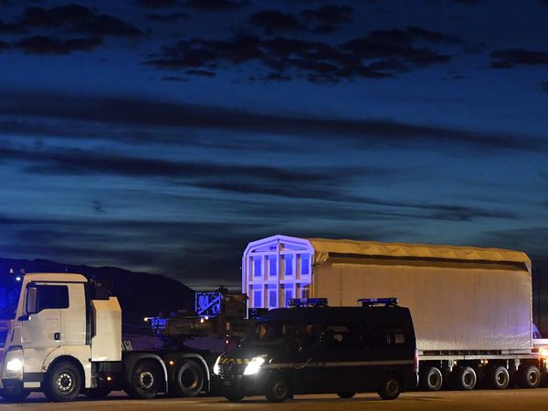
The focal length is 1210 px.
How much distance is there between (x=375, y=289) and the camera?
33837mm

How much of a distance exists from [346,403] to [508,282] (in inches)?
431

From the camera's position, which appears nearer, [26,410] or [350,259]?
[26,410]

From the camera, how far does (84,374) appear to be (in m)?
28.3

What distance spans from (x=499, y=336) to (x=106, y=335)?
13398mm

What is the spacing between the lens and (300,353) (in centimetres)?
2849

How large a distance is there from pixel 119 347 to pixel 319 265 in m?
6.39

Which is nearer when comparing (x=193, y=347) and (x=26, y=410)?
(x=26, y=410)

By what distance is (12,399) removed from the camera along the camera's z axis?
28.4m

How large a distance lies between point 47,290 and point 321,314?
657 cm

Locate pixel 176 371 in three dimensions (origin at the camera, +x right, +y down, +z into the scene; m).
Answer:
(-2.39, 4.07, 29.75)

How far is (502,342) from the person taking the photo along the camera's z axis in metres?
36.7

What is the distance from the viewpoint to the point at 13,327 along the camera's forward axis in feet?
89.5

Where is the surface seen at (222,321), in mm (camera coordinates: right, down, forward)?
(-1337, 3018, 31427)

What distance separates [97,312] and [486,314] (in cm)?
1323

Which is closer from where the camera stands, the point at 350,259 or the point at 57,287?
the point at 57,287

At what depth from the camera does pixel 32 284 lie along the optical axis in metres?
27.3

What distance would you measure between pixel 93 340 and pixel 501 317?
1400 cm

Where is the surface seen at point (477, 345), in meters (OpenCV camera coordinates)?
(6.00, 4.14, 35.89)

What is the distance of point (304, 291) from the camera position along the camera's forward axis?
32.5 meters

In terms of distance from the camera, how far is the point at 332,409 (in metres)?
25.5
